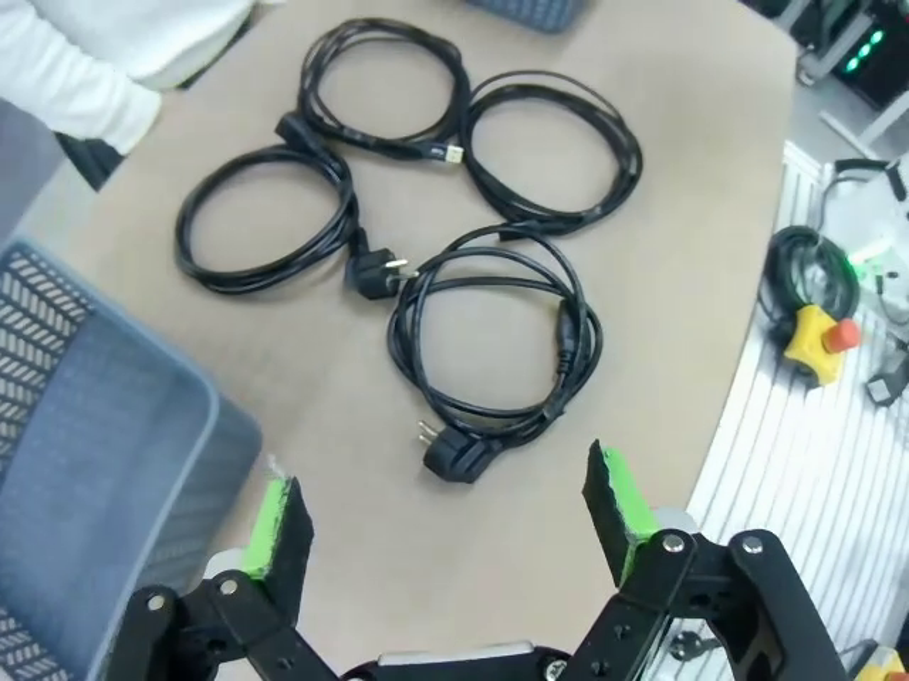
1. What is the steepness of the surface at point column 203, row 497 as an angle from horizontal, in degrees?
86°
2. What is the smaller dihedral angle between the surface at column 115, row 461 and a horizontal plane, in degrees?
1°
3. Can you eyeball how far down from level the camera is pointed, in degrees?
73°
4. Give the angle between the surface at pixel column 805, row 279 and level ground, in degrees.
15°
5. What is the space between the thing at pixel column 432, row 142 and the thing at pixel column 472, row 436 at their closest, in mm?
66 millimeters
